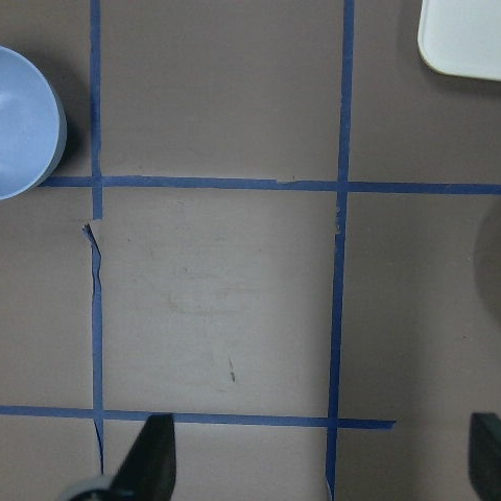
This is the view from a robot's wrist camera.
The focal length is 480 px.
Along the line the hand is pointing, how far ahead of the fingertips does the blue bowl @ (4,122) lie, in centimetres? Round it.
About 32 centimetres.
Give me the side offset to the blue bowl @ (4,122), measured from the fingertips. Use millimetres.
Left by 279 millimetres.
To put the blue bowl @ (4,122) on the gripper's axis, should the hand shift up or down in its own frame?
Up.
